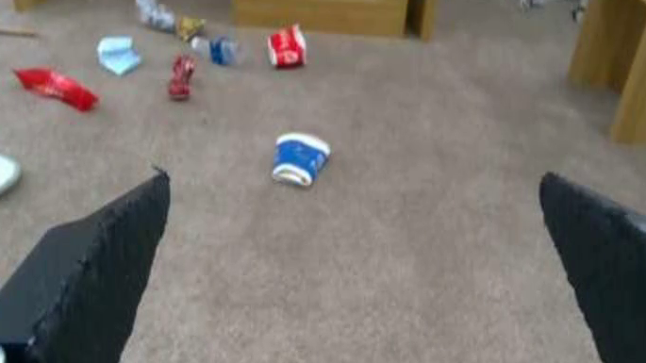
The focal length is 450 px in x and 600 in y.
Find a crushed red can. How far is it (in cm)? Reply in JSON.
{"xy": [289, 42], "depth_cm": 130.6}
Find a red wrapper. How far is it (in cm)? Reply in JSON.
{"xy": [46, 82], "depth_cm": 105.5}
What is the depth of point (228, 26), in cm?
148.5
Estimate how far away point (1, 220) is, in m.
0.761
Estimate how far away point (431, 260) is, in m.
0.781
